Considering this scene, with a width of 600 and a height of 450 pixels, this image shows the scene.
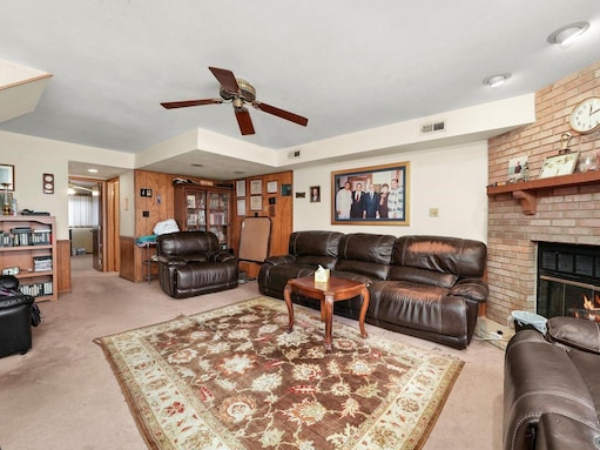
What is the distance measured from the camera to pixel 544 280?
103 inches

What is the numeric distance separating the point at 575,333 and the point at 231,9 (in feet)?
8.70

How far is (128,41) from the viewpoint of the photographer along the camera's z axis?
1.90 m

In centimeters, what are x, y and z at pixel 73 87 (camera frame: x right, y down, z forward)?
(-205, -125, 257)

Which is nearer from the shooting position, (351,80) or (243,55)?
(243,55)

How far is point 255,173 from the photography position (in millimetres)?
5583

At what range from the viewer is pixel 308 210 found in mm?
4967

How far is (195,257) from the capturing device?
4604 mm

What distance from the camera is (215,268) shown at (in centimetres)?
426

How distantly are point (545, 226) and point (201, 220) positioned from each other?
5.66 m

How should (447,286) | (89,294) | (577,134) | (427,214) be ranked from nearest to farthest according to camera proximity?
(577,134) < (447,286) < (427,214) < (89,294)

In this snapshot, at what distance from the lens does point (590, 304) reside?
2301 mm

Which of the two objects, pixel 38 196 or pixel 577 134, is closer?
pixel 577 134

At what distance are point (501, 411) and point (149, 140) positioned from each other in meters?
4.98

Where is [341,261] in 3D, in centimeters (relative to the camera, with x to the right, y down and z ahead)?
(62, 54, 402)

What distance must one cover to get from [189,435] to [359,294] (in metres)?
1.88

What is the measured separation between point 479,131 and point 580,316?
1.96 meters

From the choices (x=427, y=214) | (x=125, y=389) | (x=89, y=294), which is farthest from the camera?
(x=89, y=294)

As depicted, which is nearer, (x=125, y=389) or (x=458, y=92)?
(x=125, y=389)

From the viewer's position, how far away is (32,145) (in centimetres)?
404

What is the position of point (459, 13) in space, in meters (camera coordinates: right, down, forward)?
(0.95, -1.25, 1.59)

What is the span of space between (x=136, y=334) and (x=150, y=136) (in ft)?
9.02

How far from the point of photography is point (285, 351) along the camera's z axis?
2350 mm
